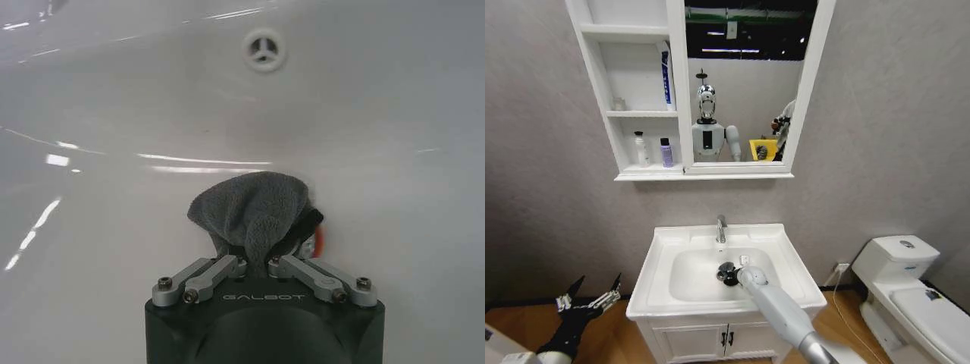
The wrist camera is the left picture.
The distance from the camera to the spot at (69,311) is 26.2 centimeters.
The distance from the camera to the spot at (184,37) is 21.5 centimeters.
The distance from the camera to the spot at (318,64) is 20.4 centimeters.
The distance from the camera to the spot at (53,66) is 24.6 centimeters.
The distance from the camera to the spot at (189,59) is 22.0 centimeters.
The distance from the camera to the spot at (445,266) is 20.4 centimeters.
